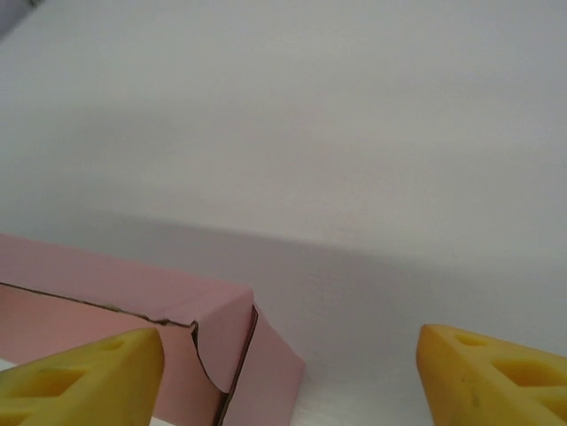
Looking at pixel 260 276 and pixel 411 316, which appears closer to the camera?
pixel 411 316

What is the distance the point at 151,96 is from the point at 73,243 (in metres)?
0.179

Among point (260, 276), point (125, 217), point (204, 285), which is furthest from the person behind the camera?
point (125, 217)

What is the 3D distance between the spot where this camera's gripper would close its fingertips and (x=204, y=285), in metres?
0.038

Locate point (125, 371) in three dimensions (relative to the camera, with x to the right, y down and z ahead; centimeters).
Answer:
(-3.5, 3.5, 7.5)

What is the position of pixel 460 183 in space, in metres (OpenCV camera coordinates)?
(0.122, -0.020, 0.240)

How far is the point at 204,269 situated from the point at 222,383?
14.6cm

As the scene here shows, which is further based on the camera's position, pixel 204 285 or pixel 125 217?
pixel 125 217

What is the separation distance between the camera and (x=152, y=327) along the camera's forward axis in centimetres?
9.1

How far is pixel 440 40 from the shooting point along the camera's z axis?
32.0 centimetres

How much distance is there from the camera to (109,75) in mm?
418

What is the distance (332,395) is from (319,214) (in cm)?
11.8

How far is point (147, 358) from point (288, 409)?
0.401 ft

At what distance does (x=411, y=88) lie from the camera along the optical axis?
0.297 meters

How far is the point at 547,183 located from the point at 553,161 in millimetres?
19

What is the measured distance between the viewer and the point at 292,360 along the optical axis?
179 millimetres

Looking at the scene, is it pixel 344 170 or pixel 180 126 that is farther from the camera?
pixel 180 126

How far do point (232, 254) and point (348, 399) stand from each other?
12.0 centimetres

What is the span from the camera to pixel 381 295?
21.3 centimetres

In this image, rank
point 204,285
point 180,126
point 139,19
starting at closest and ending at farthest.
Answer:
point 204,285 < point 180,126 < point 139,19

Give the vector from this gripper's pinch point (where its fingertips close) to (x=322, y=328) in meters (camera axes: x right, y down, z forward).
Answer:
(0.021, 0.035, 0.116)

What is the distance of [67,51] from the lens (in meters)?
0.478

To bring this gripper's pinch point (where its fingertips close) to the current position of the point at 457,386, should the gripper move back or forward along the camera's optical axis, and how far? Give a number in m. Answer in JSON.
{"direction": "back", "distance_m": 0.019}

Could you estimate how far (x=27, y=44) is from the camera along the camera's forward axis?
1.700 feet

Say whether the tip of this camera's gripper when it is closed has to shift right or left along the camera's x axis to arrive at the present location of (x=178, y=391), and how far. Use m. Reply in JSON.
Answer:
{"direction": "left", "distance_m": 0.032}

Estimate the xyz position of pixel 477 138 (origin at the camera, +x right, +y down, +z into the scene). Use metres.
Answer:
(0.144, -0.055, 0.256)

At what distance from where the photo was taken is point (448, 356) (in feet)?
0.258
